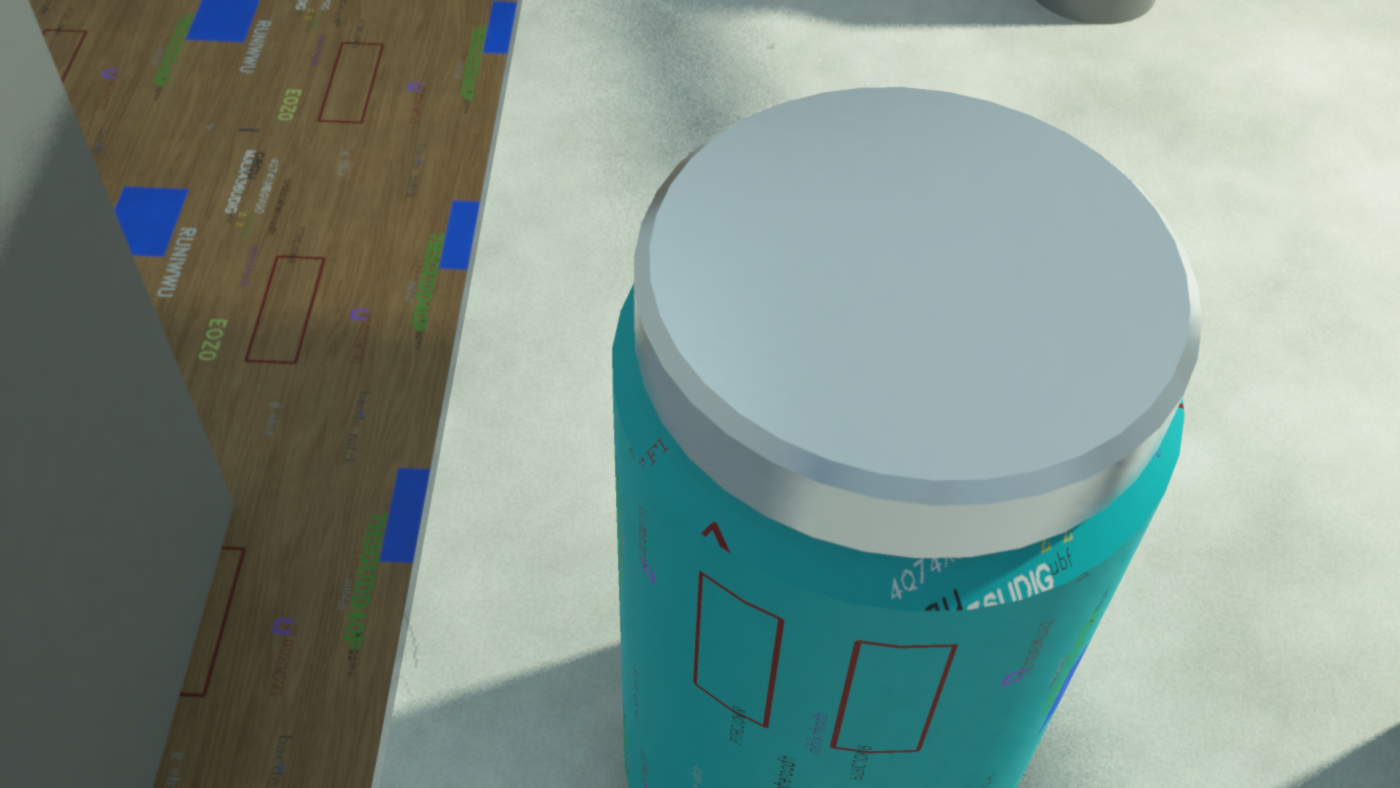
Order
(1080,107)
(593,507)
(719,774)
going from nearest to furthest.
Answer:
(719,774) < (593,507) < (1080,107)

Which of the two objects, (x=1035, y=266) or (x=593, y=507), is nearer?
(x=1035, y=266)

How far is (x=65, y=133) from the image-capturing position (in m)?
0.82

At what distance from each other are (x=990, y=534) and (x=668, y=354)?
0.141 feet

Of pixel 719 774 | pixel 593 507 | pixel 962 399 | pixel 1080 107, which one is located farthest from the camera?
pixel 1080 107

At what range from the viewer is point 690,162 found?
18.7 cm

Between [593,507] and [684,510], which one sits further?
[593,507]

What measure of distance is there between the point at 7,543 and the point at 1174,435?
73.9cm

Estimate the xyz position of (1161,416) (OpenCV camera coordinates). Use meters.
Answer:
(0.054, 0.003, 0.165)

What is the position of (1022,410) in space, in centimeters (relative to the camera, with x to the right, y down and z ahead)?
(3.7, 0.2, 16.3)

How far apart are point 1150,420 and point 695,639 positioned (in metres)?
0.07

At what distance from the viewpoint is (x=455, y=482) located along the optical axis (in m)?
0.33

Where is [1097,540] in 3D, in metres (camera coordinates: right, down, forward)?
(0.049, 0.018, 0.173)

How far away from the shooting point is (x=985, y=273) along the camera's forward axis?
0.18 metres

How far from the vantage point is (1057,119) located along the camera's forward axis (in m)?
0.42

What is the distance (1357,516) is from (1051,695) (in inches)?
6.50

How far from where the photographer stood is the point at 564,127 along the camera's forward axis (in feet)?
1.36

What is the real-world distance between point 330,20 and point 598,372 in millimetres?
1317

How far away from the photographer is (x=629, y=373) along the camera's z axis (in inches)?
7.37

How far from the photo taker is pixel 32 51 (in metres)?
0.78

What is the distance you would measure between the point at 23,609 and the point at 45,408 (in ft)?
0.38

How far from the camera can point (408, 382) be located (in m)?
1.24
